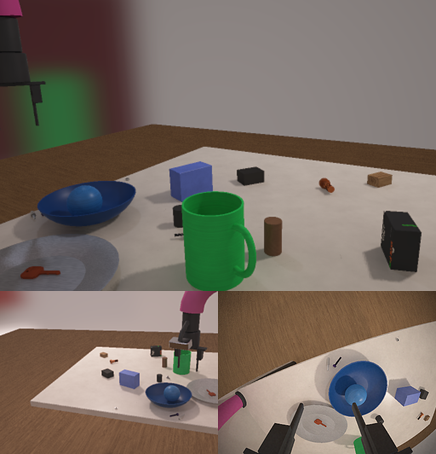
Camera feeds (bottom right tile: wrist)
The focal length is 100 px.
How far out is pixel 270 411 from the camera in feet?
1.163

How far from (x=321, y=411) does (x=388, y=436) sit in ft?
1.000

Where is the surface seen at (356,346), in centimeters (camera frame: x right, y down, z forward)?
(8.9, -7.9, 28.0)

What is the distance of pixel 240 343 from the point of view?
1.108 metres

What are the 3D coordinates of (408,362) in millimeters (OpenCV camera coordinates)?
(317, -37, 290)

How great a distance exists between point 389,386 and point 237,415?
0.662m

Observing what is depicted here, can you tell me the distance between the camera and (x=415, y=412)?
36.4cm

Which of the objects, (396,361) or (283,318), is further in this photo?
(283,318)

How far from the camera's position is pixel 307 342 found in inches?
44.23

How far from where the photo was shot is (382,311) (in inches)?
38.90

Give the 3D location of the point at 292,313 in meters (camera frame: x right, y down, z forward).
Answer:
(-0.428, -0.734, 1.020)

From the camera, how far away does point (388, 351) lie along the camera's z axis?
28.2cm

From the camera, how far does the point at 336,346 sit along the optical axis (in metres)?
1.134

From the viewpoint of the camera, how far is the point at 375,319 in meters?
1.024

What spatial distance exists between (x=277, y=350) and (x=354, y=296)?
4.022ft

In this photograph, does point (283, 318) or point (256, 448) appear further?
point (283, 318)

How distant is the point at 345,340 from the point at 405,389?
93.6cm

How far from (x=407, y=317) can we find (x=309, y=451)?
1955mm

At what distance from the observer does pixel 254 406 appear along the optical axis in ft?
1.161

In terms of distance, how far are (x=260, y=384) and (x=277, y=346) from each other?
98.0 centimetres
